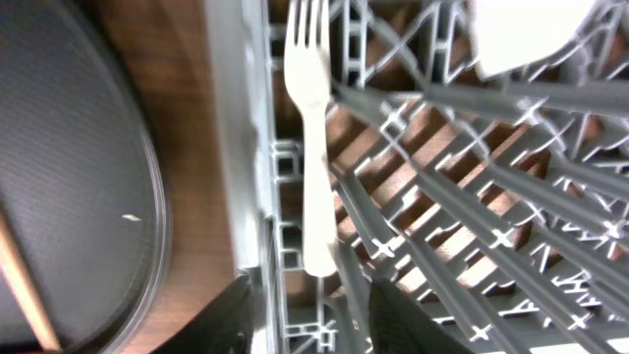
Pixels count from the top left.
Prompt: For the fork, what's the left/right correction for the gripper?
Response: 0.1 inches left

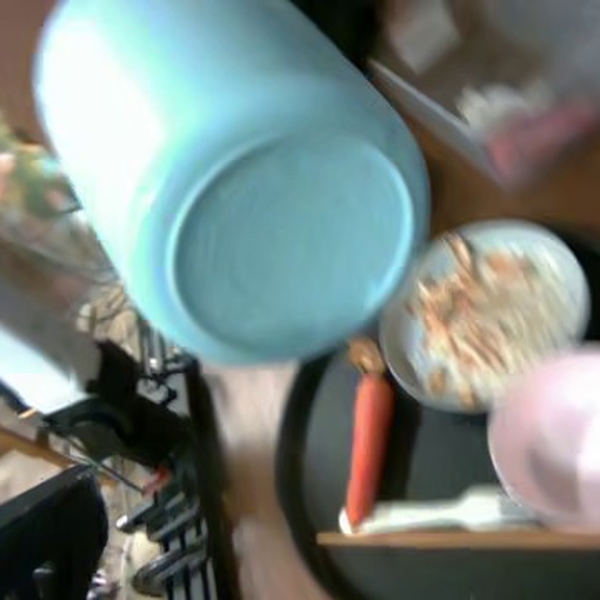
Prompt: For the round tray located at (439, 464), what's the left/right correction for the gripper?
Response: 2.5 inches right

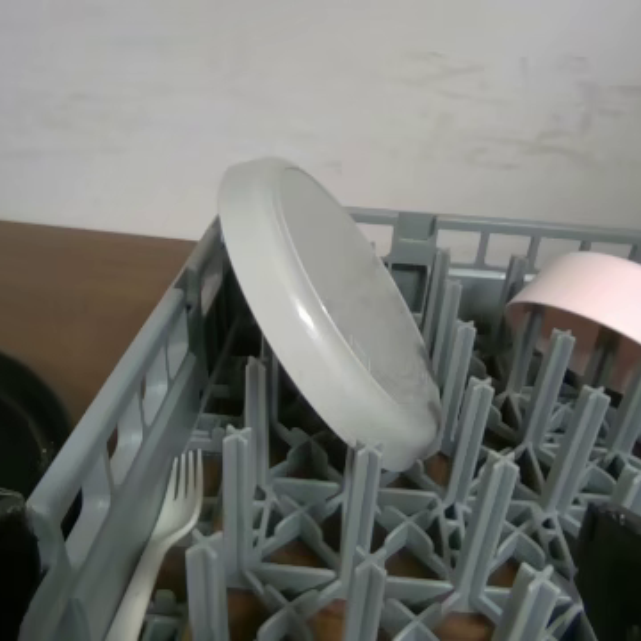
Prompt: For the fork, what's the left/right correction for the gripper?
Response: 2.5 inches left

